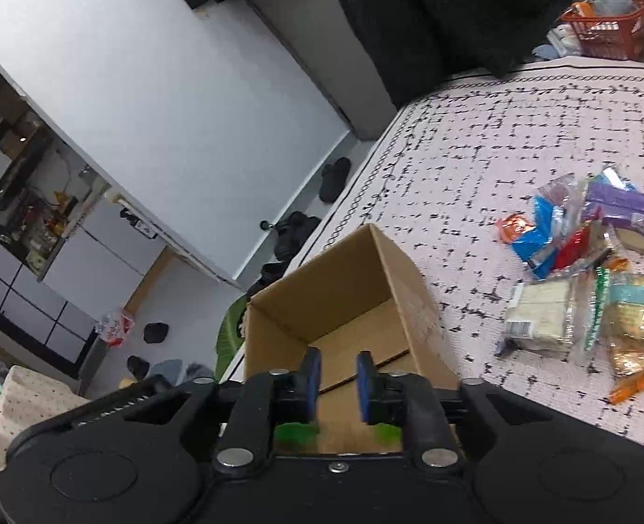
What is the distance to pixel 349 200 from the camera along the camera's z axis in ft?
1.595

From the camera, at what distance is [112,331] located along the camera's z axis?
1.966m

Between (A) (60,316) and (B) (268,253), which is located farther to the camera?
(A) (60,316)

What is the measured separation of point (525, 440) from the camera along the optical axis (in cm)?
5.3

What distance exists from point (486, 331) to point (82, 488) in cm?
28.2

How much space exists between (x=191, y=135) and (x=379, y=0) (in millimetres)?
948

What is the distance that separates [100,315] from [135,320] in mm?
302

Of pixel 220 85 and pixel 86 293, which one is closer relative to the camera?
pixel 220 85

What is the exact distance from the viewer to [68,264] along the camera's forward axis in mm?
1869

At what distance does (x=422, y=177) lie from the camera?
0.421 meters

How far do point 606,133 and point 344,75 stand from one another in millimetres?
1228

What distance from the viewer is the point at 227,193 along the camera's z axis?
51.36 inches

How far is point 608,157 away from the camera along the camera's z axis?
0.251 meters

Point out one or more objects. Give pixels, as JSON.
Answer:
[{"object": "red basket", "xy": [609, 31]}, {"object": "blurred green packet", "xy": [296, 433]}]

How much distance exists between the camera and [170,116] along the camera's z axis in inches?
43.45

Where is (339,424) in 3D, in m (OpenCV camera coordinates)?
(0.014, 0.146, 0.290)

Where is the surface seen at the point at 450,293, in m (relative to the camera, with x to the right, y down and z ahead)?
(0.118, 0.028, 0.304)

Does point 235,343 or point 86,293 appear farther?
point 86,293
